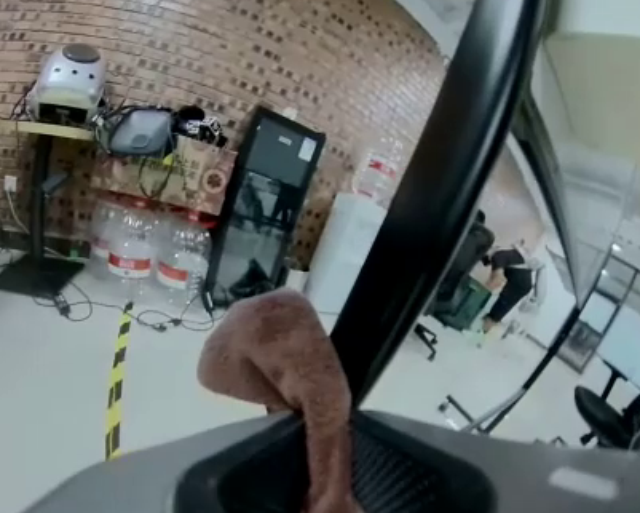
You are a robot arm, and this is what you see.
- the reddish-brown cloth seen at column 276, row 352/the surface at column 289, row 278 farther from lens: surface at column 289, row 278
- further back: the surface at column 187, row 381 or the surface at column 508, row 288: surface at column 508, row 288
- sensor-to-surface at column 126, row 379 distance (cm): 57.4
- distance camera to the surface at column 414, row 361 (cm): 138.7
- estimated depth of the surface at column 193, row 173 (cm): 91.7
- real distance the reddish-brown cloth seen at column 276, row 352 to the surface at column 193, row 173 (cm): 104.4
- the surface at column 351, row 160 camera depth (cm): 164.3
